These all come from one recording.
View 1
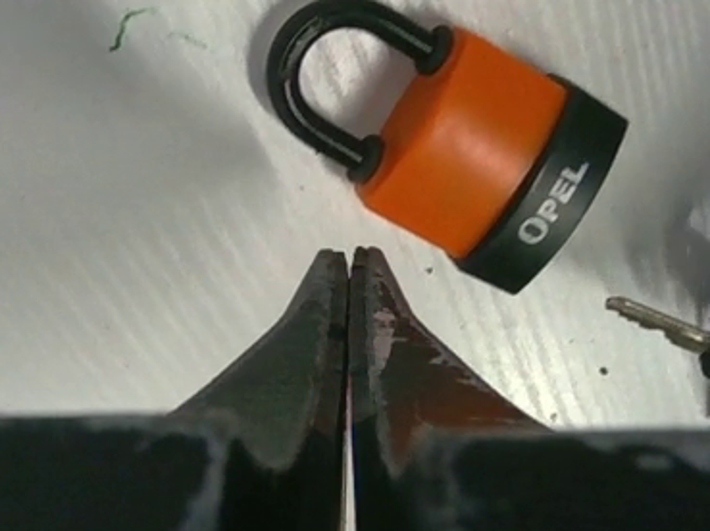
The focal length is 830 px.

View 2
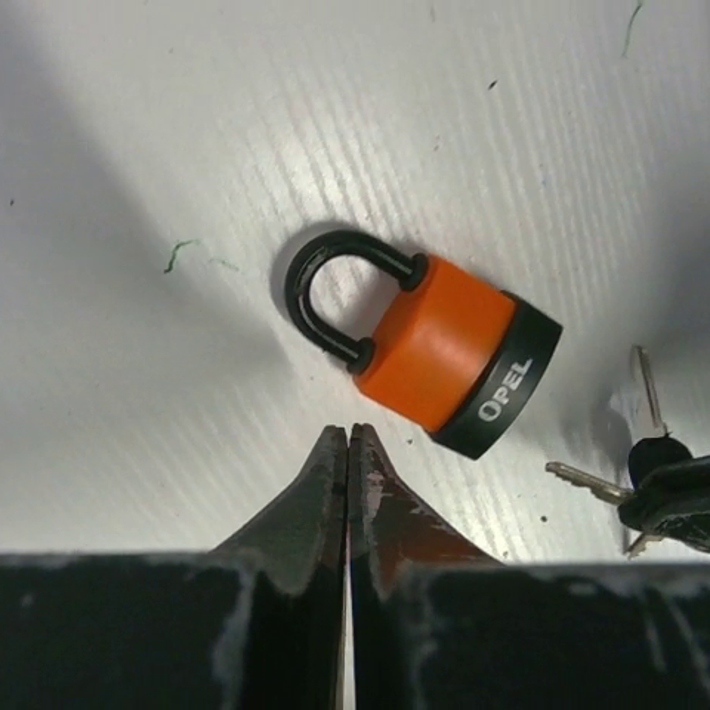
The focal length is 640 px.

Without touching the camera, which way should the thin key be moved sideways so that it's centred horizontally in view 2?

Left.

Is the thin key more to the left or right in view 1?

Right.

